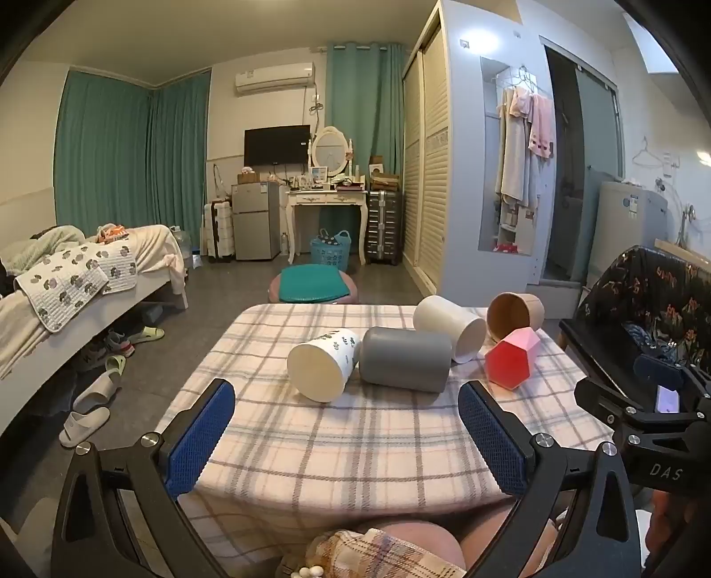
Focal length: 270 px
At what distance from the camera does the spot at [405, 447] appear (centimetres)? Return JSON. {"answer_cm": 23.7}
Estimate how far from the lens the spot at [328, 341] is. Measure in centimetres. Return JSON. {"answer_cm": 30.0}
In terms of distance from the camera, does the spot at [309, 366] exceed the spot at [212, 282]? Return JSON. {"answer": false}
